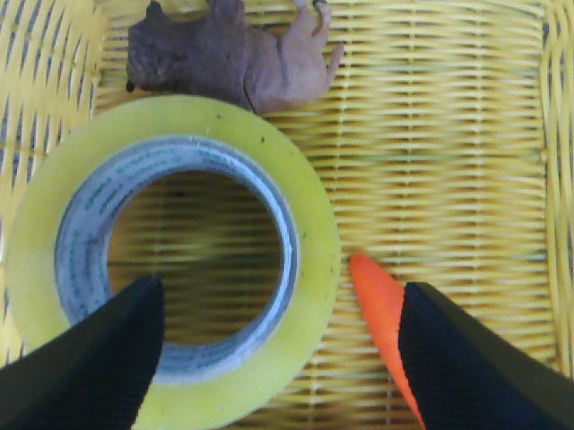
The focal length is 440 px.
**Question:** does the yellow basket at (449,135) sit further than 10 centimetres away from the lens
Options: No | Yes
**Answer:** Yes

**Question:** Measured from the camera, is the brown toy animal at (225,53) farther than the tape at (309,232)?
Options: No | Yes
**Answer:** Yes

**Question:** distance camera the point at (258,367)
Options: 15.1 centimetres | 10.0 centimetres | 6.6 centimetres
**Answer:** 15.1 centimetres

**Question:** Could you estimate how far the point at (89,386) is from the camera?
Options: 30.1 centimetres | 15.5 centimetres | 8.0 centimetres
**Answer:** 8.0 centimetres

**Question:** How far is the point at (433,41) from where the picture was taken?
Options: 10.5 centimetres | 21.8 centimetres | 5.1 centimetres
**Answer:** 21.8 centimetres

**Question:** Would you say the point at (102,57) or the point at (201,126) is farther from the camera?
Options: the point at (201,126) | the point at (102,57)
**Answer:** the point at (102,57)

